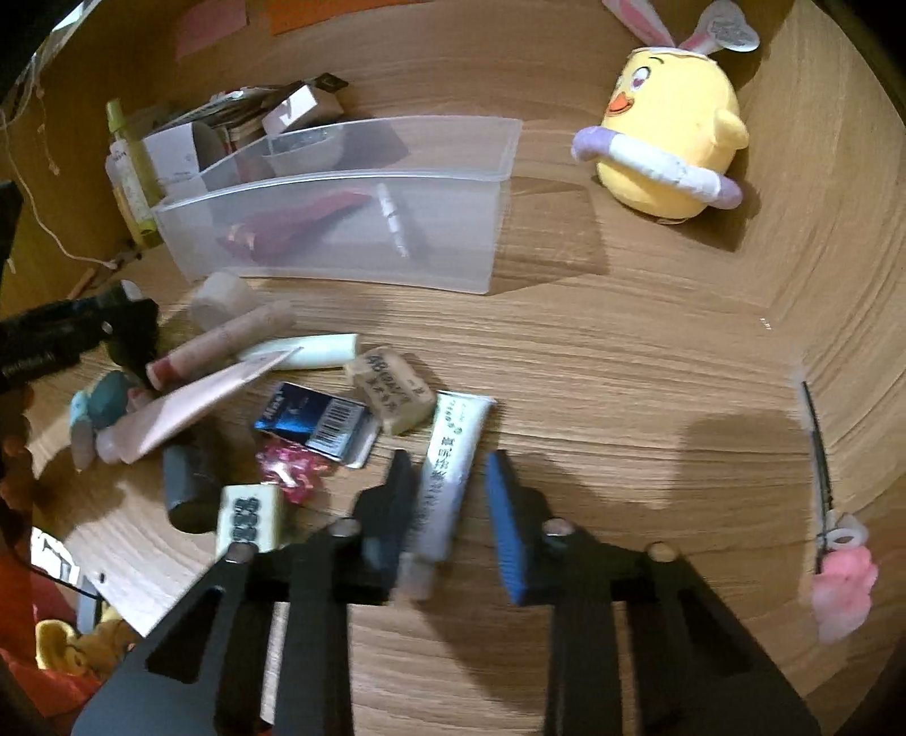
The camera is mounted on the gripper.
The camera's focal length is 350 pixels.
Reading the picture upward from its lower edge, which comes last, the pink tube seen at 193,408 or the yellow plush chick?
A. the yellow plush chick
B. the pink tube

A.

If a card slides sideways across the lens and the yellow plush chick is still visible after the white tube seen at 453,459 is hidden, which side did the card come from, left or right?
A. left
B. right

A.

In a pixel editor, which arrow, right or left, would you hold to drag a marker placed on the yellow plush chick over to the blue card seen at 315,419?
A. right
B. left

B.

If a tracker's offset is estimated x minus true x (rightward positive), and it put the estimate on the pink tube seen at 193,408 when the truth was the white tube seen at 453,459, is the offset positive or negative?
A. negative
B. positive

A.

From the viewpoint of someone looking back toward the camera, is the pink tube seen at 193,408 left of the eraser?
A. no
B. yes

A.

